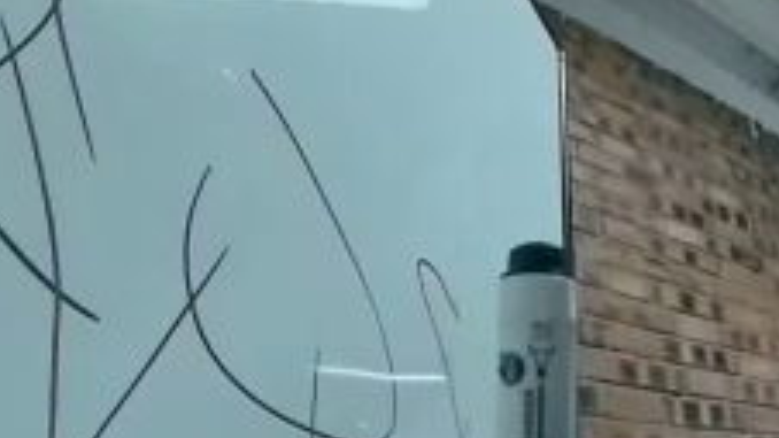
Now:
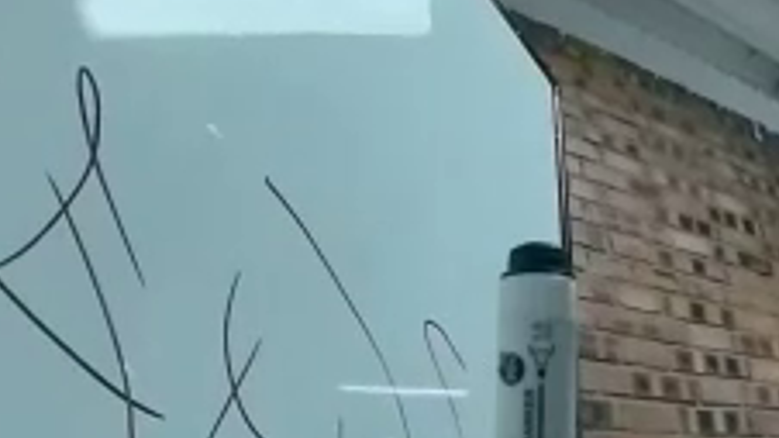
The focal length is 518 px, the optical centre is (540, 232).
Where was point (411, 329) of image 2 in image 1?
[404, 268]
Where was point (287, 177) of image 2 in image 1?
[276, 76]
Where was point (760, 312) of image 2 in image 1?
[749, 307]
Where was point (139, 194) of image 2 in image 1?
[103, 58]
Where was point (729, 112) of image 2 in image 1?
[726, 107]
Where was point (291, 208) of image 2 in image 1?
[277, 110]
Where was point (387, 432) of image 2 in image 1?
[370, 382]
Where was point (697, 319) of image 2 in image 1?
[687, 309]
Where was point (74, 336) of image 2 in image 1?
[1, 206]
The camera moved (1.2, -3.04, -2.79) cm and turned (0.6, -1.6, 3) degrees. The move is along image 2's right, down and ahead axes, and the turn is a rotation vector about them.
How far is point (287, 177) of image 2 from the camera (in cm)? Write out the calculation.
Same point in image 1: (276, 76)
Lens distortion: too large to triangulate
Depth by eye: about 22.4 cm
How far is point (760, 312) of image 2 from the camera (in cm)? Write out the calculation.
Same point in image 1: (749, 307)
Lens distortion: too large to triangulate
Depth by eye: about 134.4 cm
